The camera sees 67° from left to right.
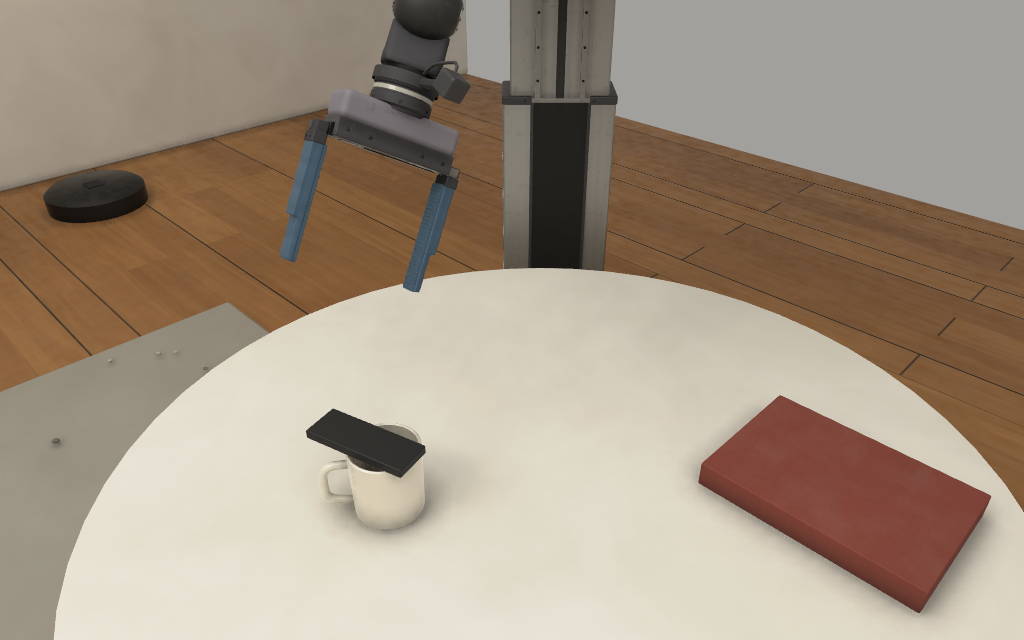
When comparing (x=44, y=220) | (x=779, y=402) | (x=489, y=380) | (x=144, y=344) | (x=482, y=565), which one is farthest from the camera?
(x=44, y=220)

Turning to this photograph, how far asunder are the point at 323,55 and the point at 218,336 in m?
2.105

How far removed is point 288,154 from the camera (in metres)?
3.327

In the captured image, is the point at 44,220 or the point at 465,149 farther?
the point at 465,149

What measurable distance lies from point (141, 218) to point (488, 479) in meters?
2.272

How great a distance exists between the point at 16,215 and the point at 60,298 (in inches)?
29.00

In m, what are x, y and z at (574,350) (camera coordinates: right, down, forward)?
(0.101, 0.049, 1.254)

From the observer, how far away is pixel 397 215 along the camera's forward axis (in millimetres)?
2803

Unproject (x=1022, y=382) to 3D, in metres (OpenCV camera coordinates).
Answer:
(1.291, 0.158, 1.959)

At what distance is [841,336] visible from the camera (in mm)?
2136

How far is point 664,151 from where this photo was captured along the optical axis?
11.024ft

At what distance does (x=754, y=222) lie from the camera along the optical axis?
108.45 inches

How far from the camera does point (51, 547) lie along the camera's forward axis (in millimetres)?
1477

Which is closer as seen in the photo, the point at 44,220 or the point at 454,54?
the point at 44,220

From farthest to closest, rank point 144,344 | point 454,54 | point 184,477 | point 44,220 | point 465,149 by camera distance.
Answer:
point 454,54 → point 465,149 → point 44,220 → point 144,344 → point 184,477

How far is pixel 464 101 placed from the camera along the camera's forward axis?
13.039 ft

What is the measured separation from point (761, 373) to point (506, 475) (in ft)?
1.488

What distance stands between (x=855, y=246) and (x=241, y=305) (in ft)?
6.504

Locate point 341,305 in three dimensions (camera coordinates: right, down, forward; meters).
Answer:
(-0.302, -0.026, 1.371)

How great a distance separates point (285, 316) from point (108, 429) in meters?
0.590

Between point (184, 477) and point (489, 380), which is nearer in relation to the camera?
point (184, 477)

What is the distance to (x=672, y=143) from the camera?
344.6 cm

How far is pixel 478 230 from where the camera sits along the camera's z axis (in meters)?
2.698
